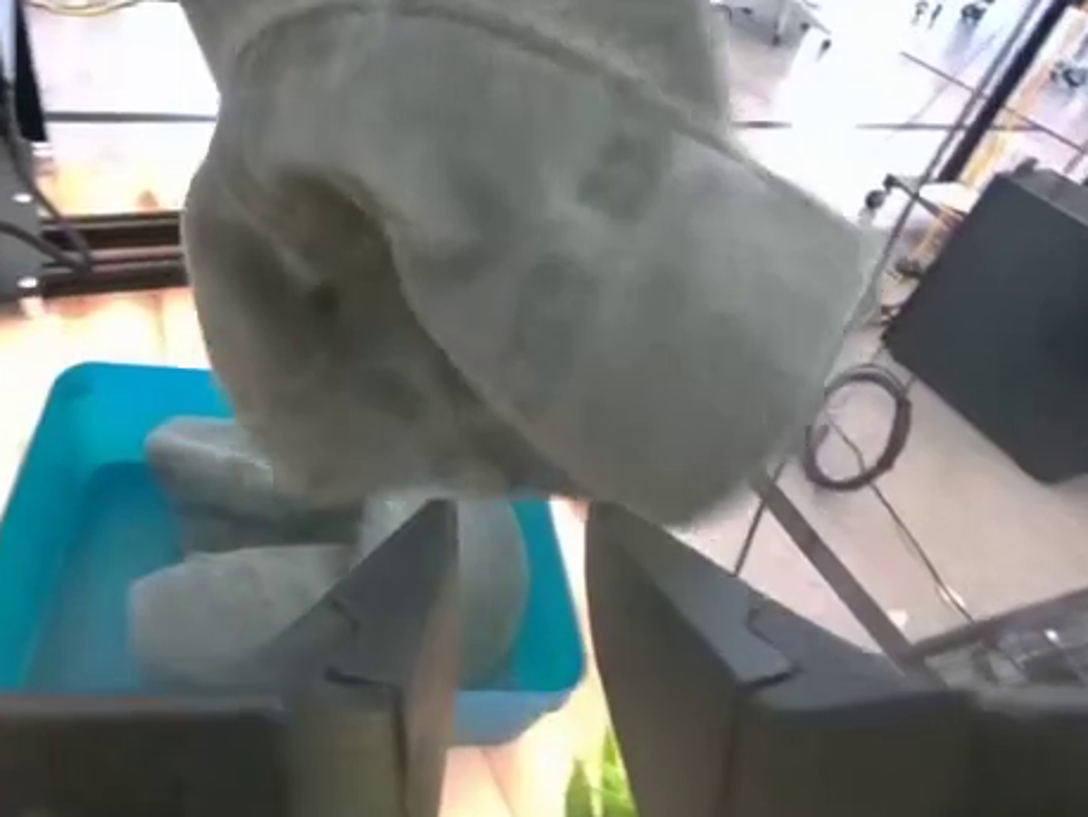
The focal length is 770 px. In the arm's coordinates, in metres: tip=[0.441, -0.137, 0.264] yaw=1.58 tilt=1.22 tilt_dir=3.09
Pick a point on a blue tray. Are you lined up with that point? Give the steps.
Blue tray: at (86, 535)
Going straight down, the gripper lands: below the image
Error right in the image ≈ -0.161 m
Error up in the image ≈ 0.187 m
Image right, in the arm's axes = (cos(yaw), sin(yaw)) = (cos(1.58), sin(1.58)) = (-0.009, 1.000)
Image up, in the arm's axes = (-sin(yaw), cos(yaw)) = (-1.000, -0.009)
Move = error right * image right + error up * image up = -0.161 * (-0.009, 1.000) + 0.187 * (-1.000, -0.009) = (-0.186, -0.163) m
New position = tip + move = (0.441, -0.137) + (-0.186, -0.163) = (0.255, -0.300) m
Distance to move = sqrt((-0.186)^2 + (-0.163)^2) = 0.247 m
Lined up (within 0.02 m)? 0.247 >= 0.02, so no
